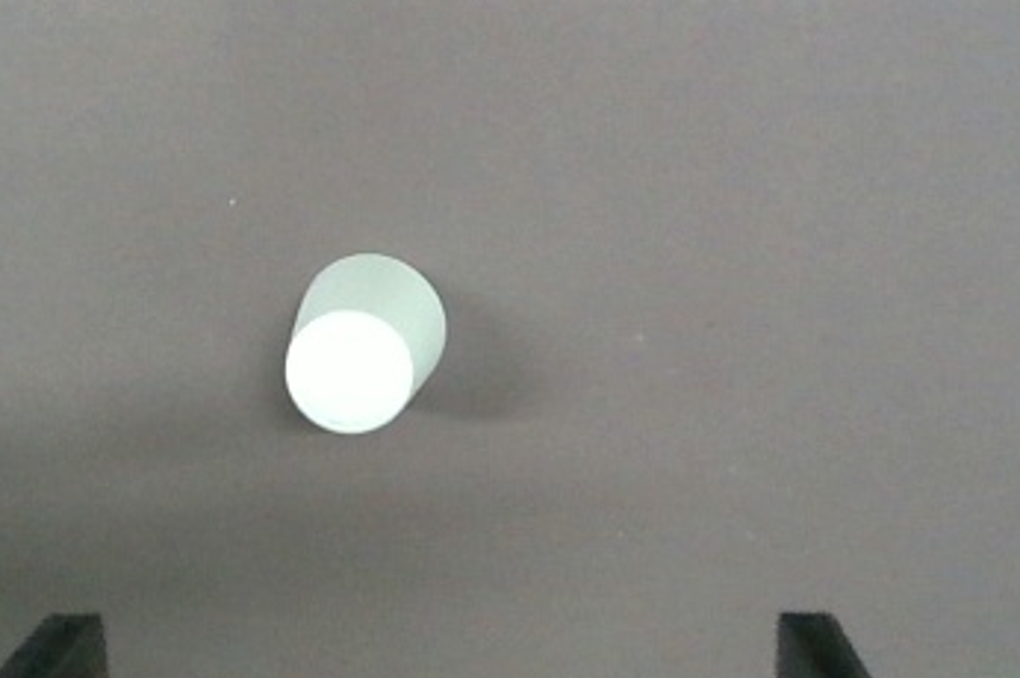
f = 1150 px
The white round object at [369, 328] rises nine centimetres from the work surface.
